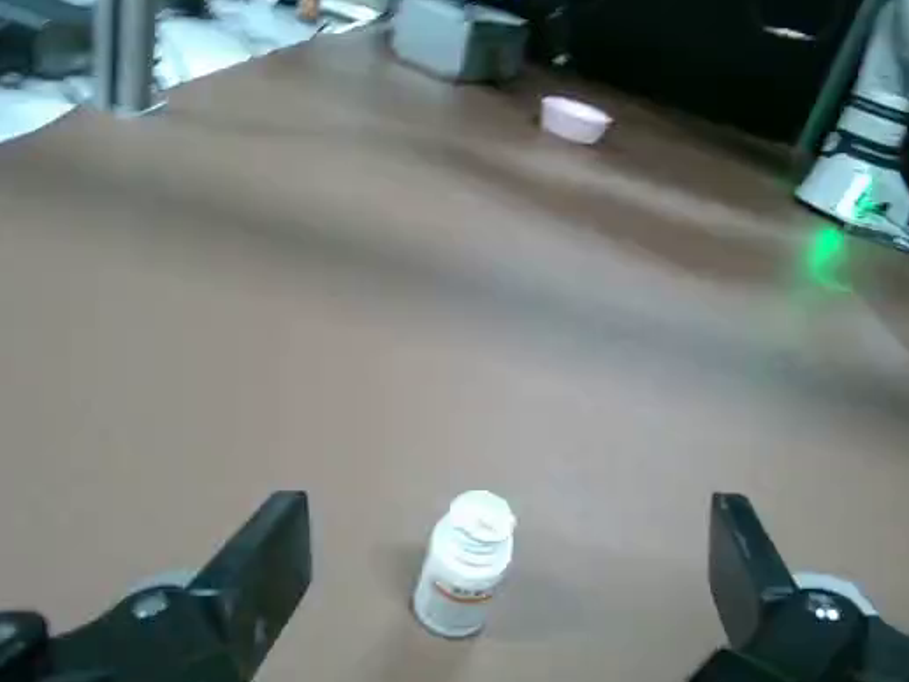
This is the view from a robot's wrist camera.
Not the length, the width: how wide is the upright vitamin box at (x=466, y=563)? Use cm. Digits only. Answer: 3.3
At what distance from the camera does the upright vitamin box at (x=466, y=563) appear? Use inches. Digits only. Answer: 10.5
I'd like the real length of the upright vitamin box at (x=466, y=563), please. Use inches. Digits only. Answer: 2.5
